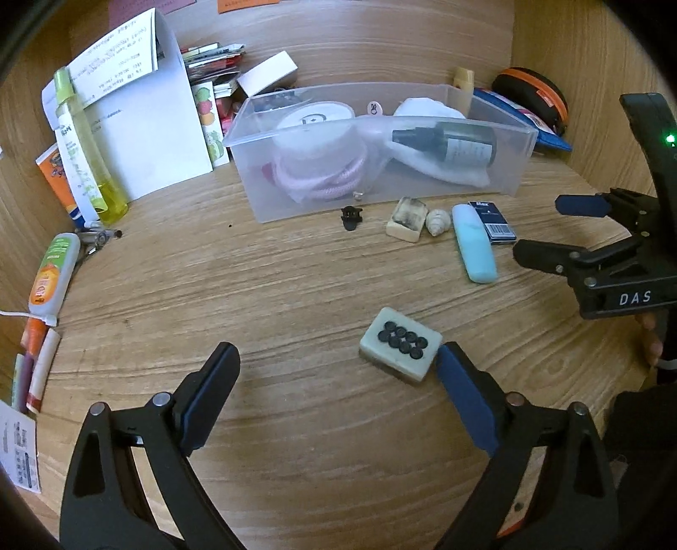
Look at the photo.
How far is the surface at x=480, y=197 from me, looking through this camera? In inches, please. 8.3 inches
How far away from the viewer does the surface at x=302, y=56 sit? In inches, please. 11.0 inches
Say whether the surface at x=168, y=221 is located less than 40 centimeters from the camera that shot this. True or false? true
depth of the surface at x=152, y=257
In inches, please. 7.1 inches
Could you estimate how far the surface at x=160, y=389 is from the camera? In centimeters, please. 11.1 centimeters
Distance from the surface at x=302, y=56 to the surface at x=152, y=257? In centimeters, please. 33.6 centimeters
